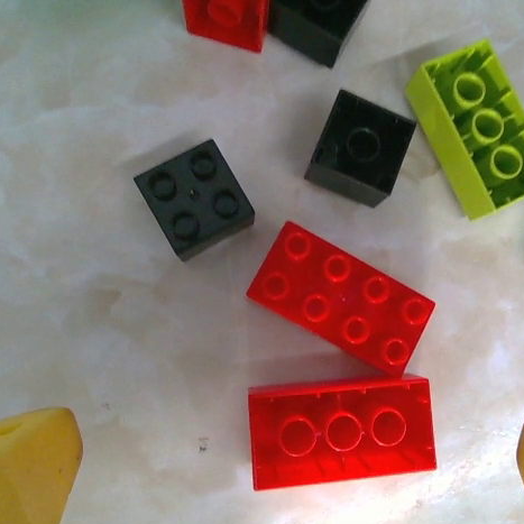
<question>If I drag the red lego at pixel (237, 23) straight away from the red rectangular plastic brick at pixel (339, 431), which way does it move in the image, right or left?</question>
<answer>left</answer>
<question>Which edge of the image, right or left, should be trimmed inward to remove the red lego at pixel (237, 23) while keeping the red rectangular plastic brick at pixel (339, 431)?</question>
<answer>left</answer>
